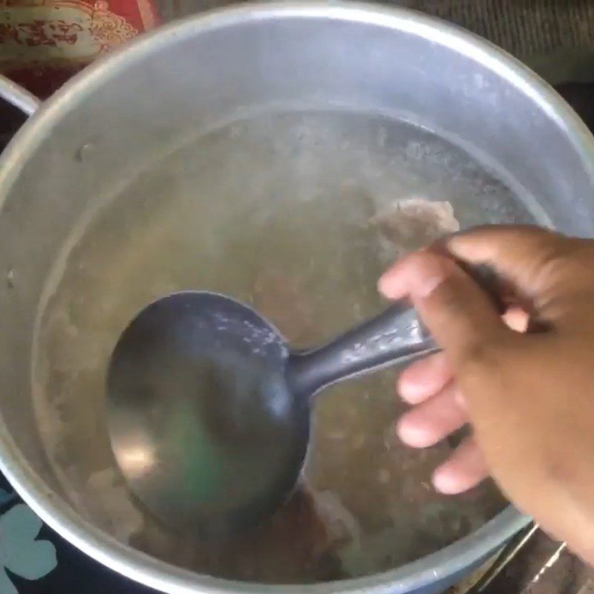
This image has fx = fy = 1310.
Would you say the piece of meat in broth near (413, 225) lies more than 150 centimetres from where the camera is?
nope
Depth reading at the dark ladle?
57.1 centimetres
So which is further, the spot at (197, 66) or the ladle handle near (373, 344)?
the spot at (197, 66)
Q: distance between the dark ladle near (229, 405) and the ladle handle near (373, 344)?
8.7 centimetres
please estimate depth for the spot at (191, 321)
58.5 centimetres
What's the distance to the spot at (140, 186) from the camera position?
64.1 centimetres
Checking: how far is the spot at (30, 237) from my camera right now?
57.6 centimetres
